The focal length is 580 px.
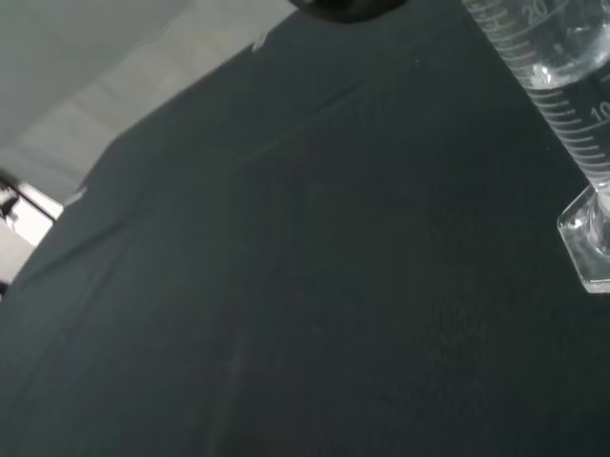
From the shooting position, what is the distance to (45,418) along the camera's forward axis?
42.6 centimetres

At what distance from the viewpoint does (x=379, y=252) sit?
1.013 ft

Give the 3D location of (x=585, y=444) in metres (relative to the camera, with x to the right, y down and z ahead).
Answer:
(0.086, 0.066, 0.181)

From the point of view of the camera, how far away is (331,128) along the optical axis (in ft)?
1.493

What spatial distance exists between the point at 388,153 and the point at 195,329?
0.551 feet

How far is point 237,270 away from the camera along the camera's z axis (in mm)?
394

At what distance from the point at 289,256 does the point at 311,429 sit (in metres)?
0.130

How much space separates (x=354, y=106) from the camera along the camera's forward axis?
455mm

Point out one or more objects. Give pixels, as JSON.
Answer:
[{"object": "cylinder", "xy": [558, 95]}]

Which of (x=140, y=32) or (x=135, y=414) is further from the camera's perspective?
(x=140, y=32)

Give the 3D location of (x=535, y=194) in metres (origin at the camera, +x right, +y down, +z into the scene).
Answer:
(0.103, -0.016, 0.265)

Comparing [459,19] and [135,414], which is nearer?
[135,414]

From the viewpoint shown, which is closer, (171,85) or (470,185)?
(470,185)

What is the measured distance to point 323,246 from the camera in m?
0.348

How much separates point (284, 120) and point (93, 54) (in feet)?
5.466

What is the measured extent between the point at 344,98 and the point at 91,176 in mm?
546

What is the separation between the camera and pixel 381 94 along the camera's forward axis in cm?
43.8

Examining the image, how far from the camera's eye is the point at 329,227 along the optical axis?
1.174 ft
